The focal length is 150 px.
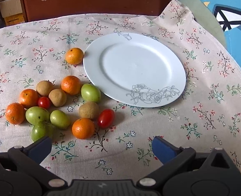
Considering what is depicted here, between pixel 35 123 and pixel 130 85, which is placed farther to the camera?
pixel 130 85

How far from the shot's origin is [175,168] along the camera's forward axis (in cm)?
6.8

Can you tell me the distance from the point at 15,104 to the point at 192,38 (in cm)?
40.7

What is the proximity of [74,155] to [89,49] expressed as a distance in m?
0.202

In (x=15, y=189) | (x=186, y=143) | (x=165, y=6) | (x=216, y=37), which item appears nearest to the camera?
(x=15, y=189)

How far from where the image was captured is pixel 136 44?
13.30 inches

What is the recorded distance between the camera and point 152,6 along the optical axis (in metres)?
0.402

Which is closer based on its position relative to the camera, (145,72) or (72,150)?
(72,150)

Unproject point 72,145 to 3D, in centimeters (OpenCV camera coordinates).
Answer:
(-6.3, 6.4, 19.3)

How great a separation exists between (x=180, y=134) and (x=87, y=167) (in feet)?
0.487

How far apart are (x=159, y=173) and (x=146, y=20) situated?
43.6 centimetres

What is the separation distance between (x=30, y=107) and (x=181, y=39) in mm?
406

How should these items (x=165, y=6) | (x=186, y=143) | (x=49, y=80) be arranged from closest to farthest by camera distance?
(x=186, y=143), (x=49, y=80), (x=165, y=6)

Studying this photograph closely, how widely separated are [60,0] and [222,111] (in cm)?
47.9

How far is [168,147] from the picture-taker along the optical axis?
10.5 centimetres

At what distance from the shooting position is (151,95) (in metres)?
0.254

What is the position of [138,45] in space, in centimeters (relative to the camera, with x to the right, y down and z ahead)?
(4.4, -11.9, 33.8)

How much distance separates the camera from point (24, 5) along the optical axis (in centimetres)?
31.8

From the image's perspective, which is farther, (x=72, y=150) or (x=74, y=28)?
(x=74, y=28)

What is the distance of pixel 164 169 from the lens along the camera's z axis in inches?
2.64

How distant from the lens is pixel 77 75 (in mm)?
269

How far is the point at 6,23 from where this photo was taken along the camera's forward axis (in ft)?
1.434

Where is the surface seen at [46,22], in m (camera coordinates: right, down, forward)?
(-0.197, -0.213, 0.354)
